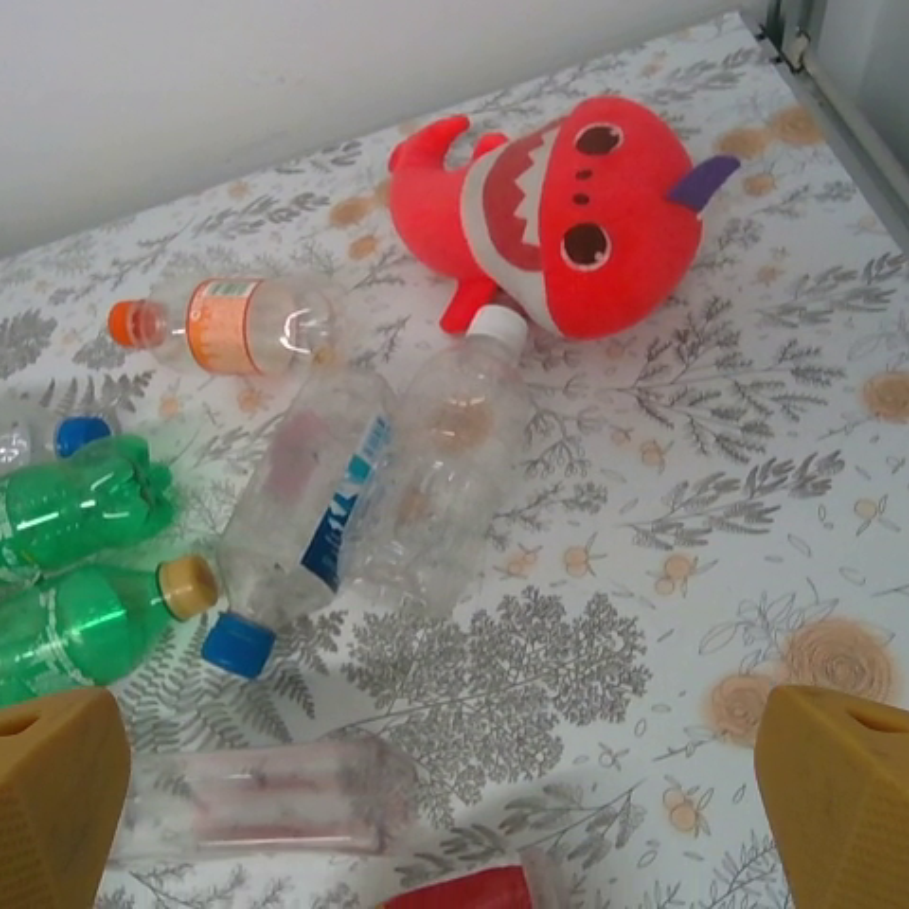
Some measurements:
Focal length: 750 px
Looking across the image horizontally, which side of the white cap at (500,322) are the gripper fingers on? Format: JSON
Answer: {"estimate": "left"}
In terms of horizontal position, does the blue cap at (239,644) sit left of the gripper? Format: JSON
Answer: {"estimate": true}
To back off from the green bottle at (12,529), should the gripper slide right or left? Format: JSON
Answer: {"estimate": "right"}
